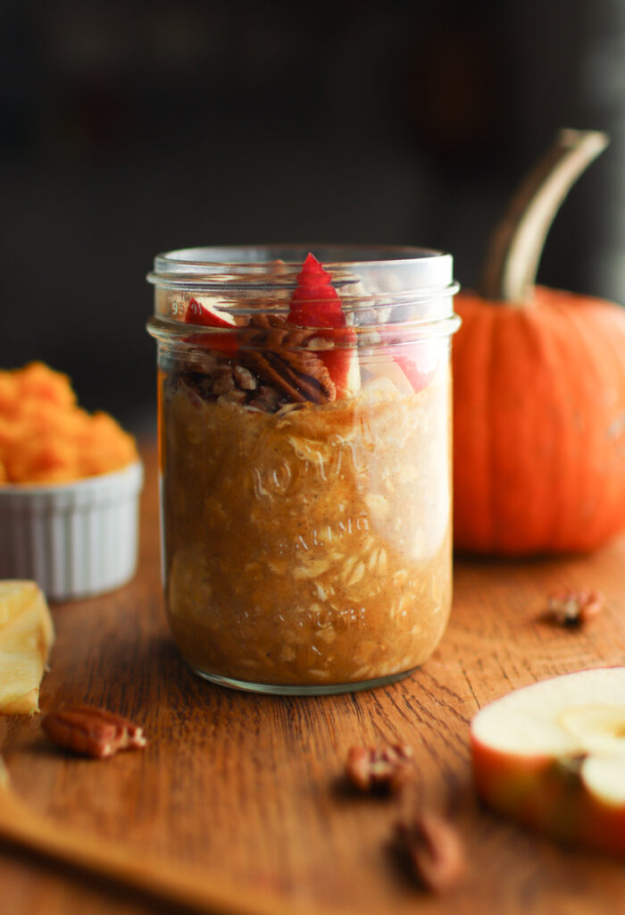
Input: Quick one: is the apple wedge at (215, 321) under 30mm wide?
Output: Yes
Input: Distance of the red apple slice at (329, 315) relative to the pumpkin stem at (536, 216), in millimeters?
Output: 186mm
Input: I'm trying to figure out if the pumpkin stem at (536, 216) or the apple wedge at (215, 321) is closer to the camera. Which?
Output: The apple wedge
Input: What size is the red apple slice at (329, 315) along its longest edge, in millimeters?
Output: 37mm
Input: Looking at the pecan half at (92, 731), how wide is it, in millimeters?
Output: 12mm
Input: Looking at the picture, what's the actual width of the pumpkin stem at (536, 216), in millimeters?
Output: 17mm
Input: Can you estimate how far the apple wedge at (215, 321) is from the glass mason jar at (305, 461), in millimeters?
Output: 44mm
